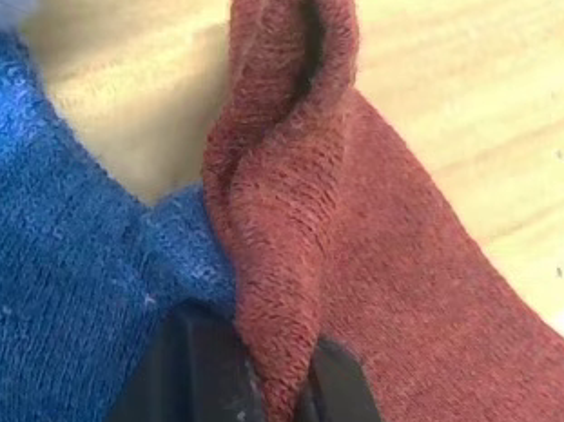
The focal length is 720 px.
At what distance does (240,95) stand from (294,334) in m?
0.035

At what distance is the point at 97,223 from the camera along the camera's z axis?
0.317 ft

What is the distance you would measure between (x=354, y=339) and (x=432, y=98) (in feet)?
0.221

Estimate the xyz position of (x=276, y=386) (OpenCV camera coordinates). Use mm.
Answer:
(-1, 19, 76)

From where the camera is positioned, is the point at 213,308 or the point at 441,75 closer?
the point at 213,308

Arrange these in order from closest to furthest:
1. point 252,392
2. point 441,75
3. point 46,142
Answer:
point 252,392, point 46,142, point 441,75

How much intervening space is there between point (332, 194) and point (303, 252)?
12mm

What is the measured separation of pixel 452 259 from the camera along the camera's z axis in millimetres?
116

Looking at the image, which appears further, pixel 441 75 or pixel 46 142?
pixel 441 75

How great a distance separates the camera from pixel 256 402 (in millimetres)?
70

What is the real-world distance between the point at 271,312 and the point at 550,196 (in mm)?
87

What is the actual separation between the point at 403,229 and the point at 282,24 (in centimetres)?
3.7

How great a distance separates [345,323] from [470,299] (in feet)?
0.075

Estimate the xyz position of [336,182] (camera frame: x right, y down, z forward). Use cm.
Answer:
(0.7, -0.4, 9.8)

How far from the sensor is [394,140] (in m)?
0.123

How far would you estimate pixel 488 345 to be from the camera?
111 millimetres

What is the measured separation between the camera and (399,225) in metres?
0.114

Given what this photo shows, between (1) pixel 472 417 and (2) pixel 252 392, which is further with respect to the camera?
(1) pixel 472 417

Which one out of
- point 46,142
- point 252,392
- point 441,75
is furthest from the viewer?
point 441,75

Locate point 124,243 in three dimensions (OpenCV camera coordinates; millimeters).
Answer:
(-22, 4, 96)

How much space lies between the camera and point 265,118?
98mm

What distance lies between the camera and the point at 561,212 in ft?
0.485

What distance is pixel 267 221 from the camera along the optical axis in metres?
0.089
